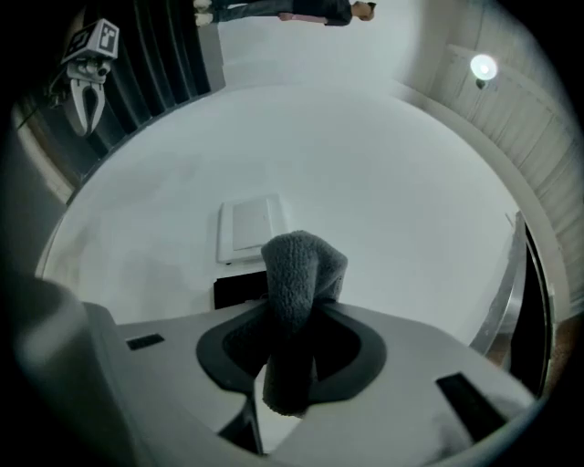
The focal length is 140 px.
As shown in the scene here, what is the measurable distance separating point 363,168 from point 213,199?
25.3 centimetres

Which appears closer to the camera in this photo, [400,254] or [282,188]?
[400,254]

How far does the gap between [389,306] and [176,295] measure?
0.225 m

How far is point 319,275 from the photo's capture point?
92mm

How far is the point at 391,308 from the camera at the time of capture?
111 mm

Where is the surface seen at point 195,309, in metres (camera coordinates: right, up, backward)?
(-0.098, -0.081, -0.110)

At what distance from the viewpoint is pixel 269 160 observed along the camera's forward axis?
22.1cm

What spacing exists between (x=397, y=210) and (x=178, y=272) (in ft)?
0.984

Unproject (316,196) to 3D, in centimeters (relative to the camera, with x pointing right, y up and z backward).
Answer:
(3.1, 4.5, -18.1)

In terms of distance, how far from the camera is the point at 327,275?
9.4cm

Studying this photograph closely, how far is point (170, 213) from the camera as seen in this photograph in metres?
0.167

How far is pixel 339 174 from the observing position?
206 millimetres

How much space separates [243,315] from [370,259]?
134 millimetres

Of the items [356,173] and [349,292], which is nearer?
[349,292]

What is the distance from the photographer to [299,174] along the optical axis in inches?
8.01

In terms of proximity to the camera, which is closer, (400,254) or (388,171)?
(400,254)

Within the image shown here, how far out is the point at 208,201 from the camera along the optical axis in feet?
0.584
